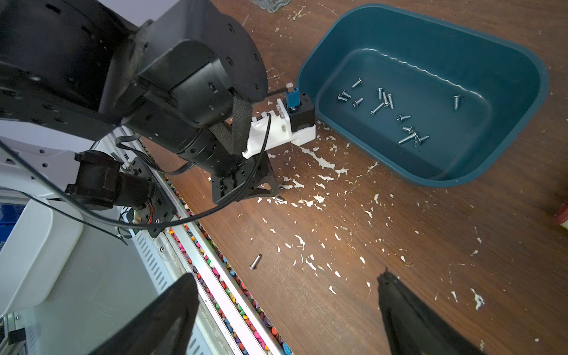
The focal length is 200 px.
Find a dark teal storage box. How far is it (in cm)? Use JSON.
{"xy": [430, 61], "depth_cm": 27.3}
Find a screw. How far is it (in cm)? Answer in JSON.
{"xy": [413, 136], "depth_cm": 27.1}
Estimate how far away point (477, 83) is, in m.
0.248
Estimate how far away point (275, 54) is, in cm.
40.4
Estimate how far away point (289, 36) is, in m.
0.402
